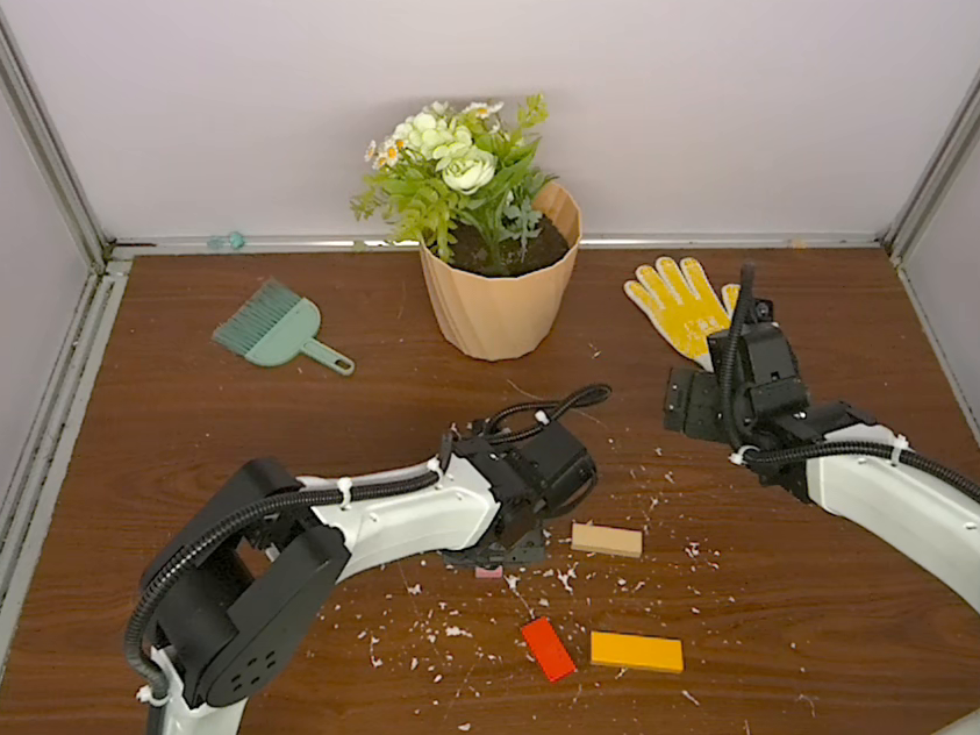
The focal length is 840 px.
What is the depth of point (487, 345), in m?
1.072
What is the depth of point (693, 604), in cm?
89.6
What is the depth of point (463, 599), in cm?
89.9
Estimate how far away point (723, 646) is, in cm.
86.8
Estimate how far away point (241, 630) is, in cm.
49.6
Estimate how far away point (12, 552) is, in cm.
96.8
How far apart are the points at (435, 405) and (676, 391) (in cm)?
32.7
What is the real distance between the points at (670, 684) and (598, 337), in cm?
44.2
